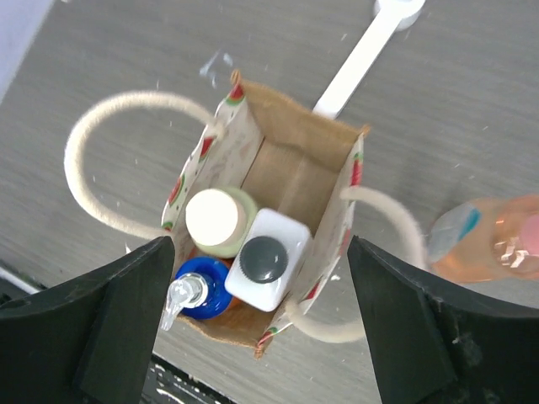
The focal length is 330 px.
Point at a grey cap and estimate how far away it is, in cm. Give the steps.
Pixel: (266, 265)
Opposite edges: (240, 259), (287, 259)
Size in the image = 287 - 240 = 47 px
True size ~ 3.5 cm
Distance from the camera = focal length * true size / size in the image = 330 * 3.5 / 47 = 24.6 cm
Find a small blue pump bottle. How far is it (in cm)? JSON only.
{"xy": [200, 286], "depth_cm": 26.7}
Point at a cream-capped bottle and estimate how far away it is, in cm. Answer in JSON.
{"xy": [215, 220], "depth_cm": 27.7}
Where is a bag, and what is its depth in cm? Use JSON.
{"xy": [290, 172], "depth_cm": 43.3}
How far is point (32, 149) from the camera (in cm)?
50.6
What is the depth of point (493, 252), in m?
0.24
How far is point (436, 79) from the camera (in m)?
0.42
